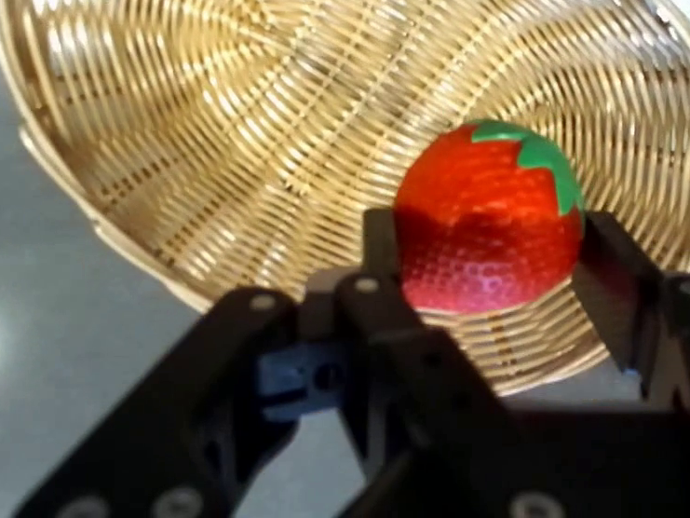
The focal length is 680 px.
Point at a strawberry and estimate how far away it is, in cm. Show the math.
Location: (490, 197)
Edge pixels: (478, 122), (500, 308)
Size in the image = sqrt((500 - 478)^2 + (308 - 122)^2) = 187 px
Real size: about 4.4 cm
Distance = focal length * real size / size in the image = 680 * 4.4 / 187 = 16.0 cm
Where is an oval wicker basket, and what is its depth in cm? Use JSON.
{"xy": [270, 6], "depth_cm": 23.7}
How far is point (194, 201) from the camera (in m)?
0.231
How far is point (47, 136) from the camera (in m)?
0.197
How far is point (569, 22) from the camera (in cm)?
22.2
